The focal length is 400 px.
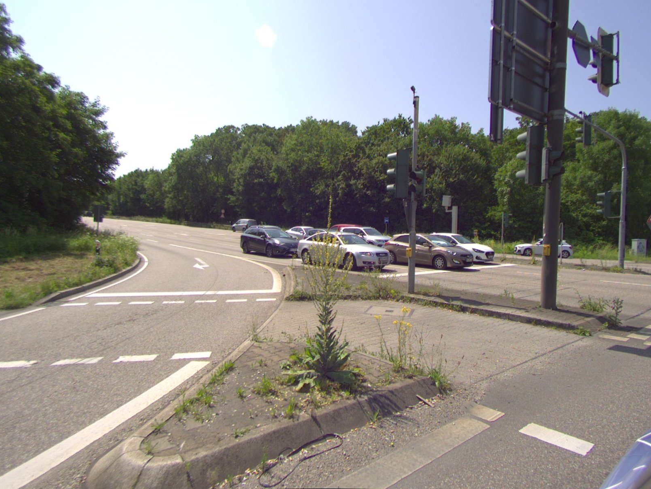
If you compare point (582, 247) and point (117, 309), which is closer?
point (117, 309)

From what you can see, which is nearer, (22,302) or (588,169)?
(22,302)

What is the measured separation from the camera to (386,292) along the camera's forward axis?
31.1ft

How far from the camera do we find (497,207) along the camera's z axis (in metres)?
41.2

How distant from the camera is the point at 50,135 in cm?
2163

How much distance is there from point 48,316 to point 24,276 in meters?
5.57

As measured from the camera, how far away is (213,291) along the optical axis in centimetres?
1054

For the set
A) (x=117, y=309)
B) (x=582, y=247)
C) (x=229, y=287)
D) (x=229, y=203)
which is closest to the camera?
(x=117, y=309)

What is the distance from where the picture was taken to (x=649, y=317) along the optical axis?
787cm

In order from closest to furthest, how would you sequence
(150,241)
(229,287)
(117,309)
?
1. (117,309)
2. (229,287)
3. (150,241)

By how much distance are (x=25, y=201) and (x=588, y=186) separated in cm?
4717

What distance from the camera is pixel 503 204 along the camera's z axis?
40316 millimetres

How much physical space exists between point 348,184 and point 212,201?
35.4m

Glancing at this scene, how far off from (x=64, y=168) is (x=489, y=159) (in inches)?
1585

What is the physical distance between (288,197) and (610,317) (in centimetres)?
5359

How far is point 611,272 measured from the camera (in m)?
17.2

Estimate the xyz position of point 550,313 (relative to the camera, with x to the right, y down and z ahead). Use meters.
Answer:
(4.05, 1.19, 7.27)

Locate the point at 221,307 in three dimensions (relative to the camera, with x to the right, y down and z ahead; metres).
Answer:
(-2.17, 1.25, 8.47)

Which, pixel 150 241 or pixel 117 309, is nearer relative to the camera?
pixel 117 309

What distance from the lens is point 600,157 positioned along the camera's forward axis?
129 ft

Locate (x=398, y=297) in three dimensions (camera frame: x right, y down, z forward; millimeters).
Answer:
(1683, 1171, 9274)

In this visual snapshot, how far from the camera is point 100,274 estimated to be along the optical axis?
12.3 metres

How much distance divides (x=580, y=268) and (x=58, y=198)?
27.7 metres
